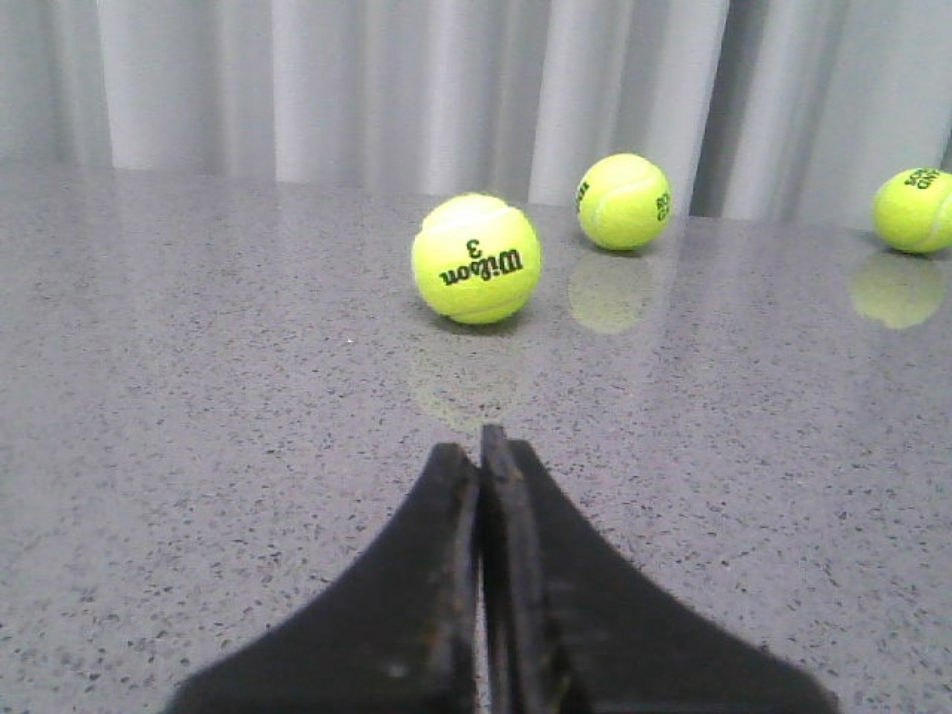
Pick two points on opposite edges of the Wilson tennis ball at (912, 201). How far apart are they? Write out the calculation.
True size ~ 6.2 cm
Edge pixels: (912, 170), (912, 252)
Apparent size = 252 - 170 = 82 px
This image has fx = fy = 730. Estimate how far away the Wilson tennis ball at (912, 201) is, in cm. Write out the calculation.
Depth = focal length * true size / apparent size = 730 * 6.2 / 82 = 55.2 cm
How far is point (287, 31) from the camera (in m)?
0.593
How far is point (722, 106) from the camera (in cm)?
62.1
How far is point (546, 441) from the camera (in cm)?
28.8
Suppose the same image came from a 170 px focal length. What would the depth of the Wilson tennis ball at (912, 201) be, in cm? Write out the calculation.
Depth = focal length * true size / apparent size = 170 * 6.2 / 82 = 12.9 cm
